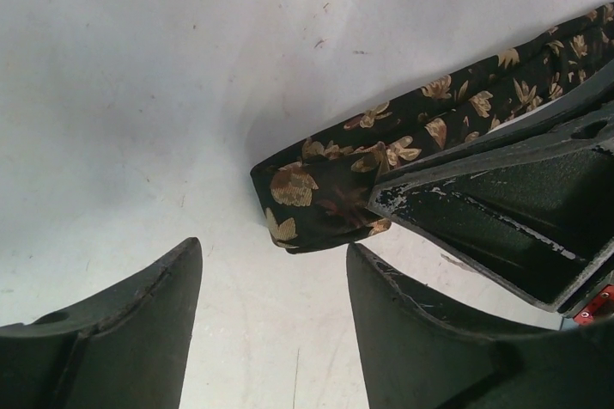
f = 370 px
### How far is the fabric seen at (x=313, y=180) beyond where the jaws currently end, along the gripper axis, in mm? Reply in plain English.
37 millimeters from the fingertips.

### How far left or right should I steer the arm to line up with the fabric, in mm? Reply in plain English.
19 millimeters to the right.

